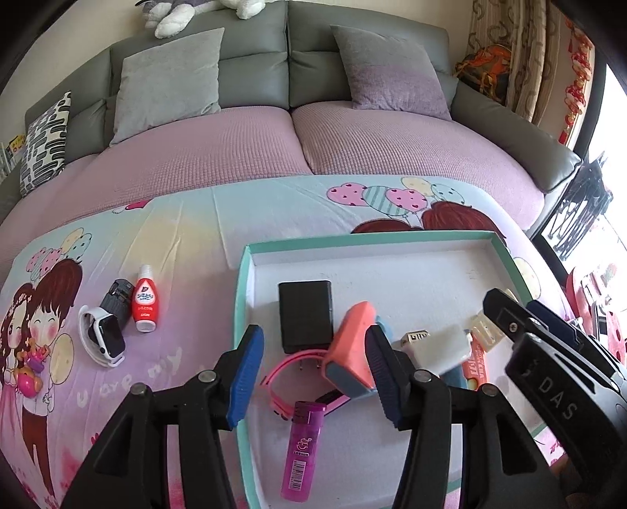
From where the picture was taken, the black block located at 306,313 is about 0.173 m away.
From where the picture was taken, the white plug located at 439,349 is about 0.130 m away.
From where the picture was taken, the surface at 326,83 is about 0.660 m away.
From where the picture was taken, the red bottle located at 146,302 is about 0.188 m away.
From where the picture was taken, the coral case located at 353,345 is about 0.139 m away.
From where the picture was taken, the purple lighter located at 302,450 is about 0.121 m away.
